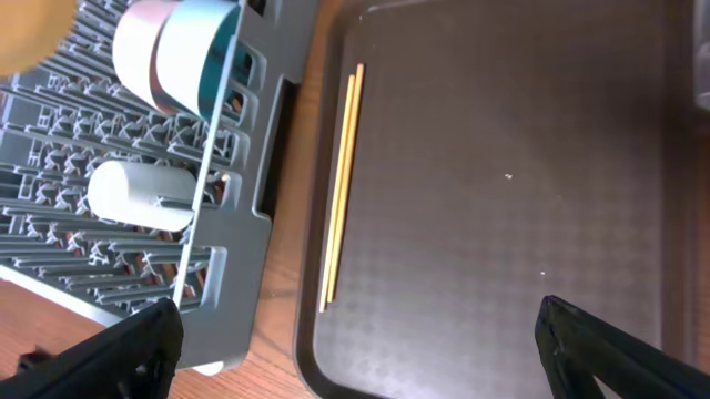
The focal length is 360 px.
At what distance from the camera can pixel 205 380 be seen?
404mm

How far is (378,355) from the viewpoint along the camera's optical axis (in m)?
0.328

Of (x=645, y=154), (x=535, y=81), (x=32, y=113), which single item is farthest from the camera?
(x=32, y=113)

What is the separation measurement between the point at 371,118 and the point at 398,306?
18.4 cm

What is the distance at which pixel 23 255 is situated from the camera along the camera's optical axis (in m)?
0.499

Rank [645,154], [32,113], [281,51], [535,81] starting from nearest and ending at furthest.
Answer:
1. [645,154]
2. [535,81]
3. [281,51]
4. [32,113]

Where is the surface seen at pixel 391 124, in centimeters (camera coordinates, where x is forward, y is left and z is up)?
(35.3, -3.9, 7.2)

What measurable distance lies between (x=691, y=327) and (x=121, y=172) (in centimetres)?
47.7

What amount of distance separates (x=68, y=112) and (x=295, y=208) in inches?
17.41

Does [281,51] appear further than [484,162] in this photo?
Yes

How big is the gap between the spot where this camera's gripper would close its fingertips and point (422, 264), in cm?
23.9

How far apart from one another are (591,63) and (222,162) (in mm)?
325

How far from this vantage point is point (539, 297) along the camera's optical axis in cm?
28.3

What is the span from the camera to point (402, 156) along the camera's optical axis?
1.128ft

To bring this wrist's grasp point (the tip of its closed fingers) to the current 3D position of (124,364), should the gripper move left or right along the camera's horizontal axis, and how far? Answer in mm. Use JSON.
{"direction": "left", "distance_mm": 49}

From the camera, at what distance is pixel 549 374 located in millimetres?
84

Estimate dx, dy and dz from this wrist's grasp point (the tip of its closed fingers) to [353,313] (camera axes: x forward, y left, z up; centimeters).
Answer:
(24.8, -0.2, -7.5)

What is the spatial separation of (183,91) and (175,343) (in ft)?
0.940

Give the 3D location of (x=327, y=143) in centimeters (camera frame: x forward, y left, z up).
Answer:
(37.9, 2.5, 5.7)

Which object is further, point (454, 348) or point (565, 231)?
point (454, 348)

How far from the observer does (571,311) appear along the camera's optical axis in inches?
3.13

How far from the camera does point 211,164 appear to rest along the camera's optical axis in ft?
1.026

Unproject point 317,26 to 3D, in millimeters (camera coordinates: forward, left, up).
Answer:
(404, 38, 194)

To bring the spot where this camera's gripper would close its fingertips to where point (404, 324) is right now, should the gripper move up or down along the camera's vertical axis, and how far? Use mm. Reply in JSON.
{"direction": "down", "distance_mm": 79}

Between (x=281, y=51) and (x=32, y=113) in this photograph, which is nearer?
(x=281, y=51)

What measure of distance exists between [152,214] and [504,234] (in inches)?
13.11

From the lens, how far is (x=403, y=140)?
34.5 centimetres
